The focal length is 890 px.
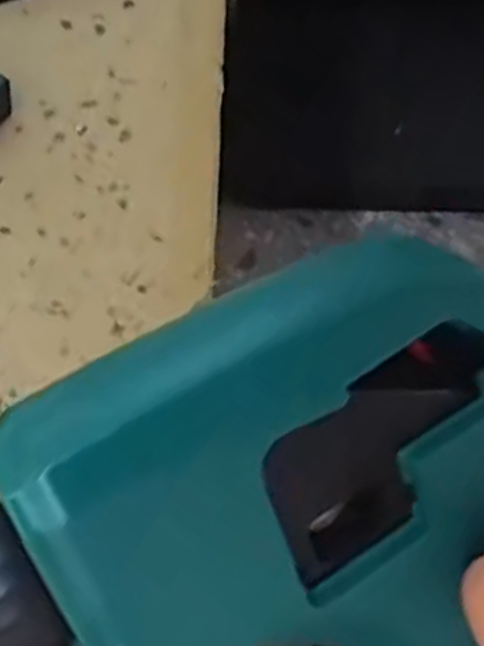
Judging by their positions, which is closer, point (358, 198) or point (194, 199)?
point (194, 199)

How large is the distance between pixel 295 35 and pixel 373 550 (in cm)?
113.6

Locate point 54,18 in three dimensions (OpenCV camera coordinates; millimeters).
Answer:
(-72, -117, 336)

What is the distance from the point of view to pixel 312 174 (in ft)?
4.157

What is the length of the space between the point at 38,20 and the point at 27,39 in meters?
0.010

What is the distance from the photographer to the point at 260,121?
1.248 meters

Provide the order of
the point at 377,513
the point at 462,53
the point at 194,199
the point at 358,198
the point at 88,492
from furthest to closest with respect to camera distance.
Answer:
the point at 358,198
the point at 462,53
the point at 194,199
the point at 377,513
the point at 88,492

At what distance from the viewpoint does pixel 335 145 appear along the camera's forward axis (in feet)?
4.080

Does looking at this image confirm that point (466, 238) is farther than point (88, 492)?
Yes

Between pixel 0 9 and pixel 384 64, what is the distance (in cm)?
92.9

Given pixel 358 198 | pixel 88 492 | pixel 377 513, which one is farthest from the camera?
pixel 358 198

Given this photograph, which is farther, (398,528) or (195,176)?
(195,176)

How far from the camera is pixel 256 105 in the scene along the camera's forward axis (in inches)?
48.72

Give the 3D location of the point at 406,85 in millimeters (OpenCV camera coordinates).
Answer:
(218, -315, 1191)

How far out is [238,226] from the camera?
118.2 cm

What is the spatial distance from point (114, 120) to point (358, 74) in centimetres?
94.2

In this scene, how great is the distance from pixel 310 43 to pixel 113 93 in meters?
0.933

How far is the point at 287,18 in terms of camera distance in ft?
3.898

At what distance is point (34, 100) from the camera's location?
0.323 metres

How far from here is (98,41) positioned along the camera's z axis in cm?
33.4

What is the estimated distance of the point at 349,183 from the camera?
1265 millimetres

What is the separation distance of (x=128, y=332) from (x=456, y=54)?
98.6 cm

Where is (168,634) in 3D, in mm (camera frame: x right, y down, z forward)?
(-11, 45, 130)
